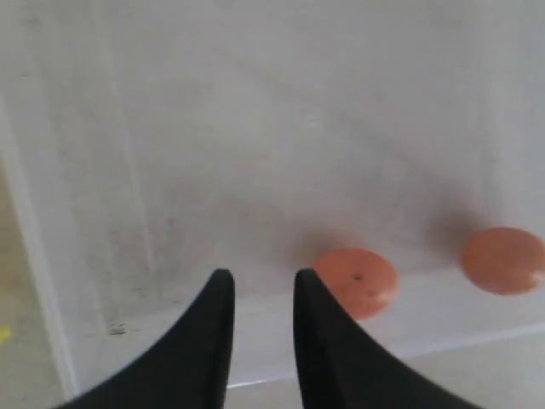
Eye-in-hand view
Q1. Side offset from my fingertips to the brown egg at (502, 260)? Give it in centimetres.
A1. 14.6 cm right.

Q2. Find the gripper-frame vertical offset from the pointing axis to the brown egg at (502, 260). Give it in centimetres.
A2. 6.3 cm down.

